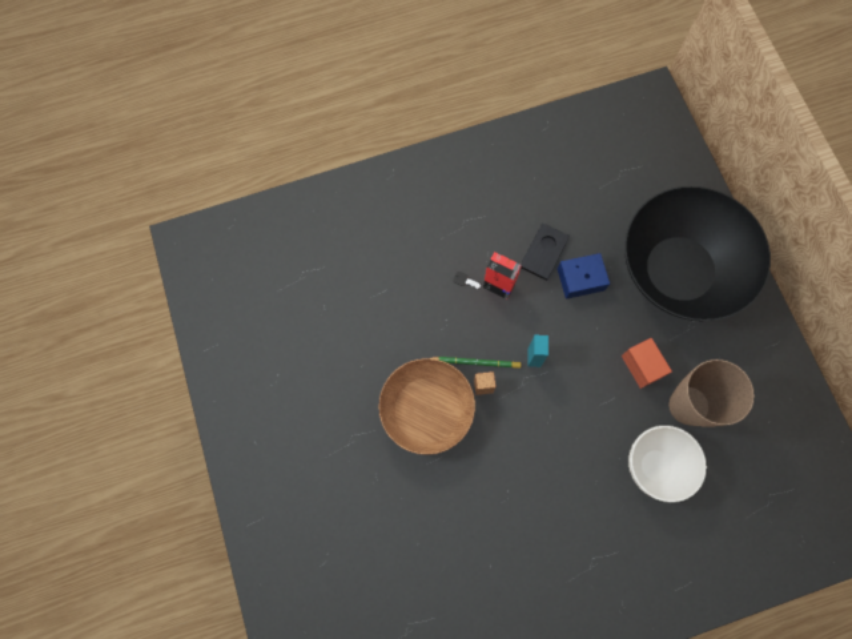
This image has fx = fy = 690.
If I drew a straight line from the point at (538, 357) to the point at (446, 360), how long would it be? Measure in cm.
Approximately 14.3 cm
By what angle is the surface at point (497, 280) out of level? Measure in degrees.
Approximately 89 degrees
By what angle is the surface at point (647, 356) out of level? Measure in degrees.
Approximately 0 degrees
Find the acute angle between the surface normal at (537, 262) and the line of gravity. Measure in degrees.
Approximately 0 degrees
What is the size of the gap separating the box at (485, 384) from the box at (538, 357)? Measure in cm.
Approximately 5.9 cm
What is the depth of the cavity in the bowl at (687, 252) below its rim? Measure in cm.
Approximately 7.2 cm
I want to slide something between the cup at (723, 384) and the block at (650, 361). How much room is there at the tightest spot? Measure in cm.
Approximately 2.0 cm
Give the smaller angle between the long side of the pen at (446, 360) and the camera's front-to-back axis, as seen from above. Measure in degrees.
Approximately 81 degrees
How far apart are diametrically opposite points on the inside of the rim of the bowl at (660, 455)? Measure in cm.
Approximately 9.8 cm
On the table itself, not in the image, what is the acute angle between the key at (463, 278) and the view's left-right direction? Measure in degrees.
Approximately 25 degrees
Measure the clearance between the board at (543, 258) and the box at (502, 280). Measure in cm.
Approximately 3.1 cm
